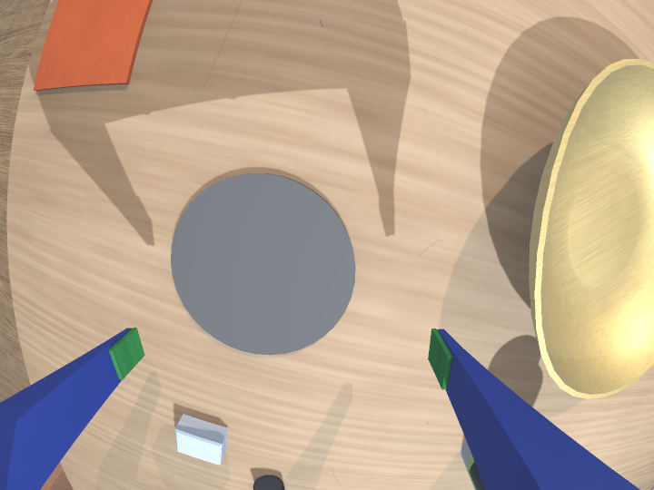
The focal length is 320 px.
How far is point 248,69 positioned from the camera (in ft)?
0.408

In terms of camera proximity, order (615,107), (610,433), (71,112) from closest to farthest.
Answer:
(615,107)
(71,112)
(610,433)

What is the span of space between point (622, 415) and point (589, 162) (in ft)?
0.831

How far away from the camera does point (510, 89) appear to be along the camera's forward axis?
12.4cm

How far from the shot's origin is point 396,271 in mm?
145

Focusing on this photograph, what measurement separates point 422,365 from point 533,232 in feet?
0.299

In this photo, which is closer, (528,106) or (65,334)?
(528,106)

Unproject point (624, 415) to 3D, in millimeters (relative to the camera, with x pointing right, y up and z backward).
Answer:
(284, -163, -177)

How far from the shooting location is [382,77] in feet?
0.410

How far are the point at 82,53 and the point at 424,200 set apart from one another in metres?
0.199

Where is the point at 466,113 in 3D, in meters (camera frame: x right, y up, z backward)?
(0.064, 0.060, -0.128)

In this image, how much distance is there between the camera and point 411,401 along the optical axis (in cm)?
16.2

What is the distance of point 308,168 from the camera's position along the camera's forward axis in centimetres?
13.5

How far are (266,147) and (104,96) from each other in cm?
9.7

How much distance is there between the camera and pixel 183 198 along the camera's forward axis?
0.138 meters

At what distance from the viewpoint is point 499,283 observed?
0.146 metres

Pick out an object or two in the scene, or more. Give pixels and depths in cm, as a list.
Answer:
- block (201, 439): 15.2 cm
- tile (92, 43): 11.5 cm
- coaster (262, 263): 14.0 cm
- bowl (598, 238): 13.5 cm
